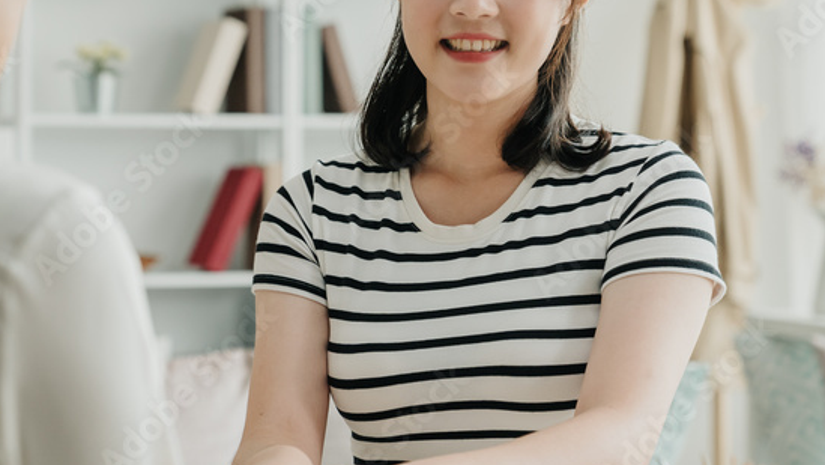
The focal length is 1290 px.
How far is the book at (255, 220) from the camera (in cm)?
360.9
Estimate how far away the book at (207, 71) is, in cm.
356.8
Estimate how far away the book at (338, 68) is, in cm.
365.6
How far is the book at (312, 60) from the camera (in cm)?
365.2
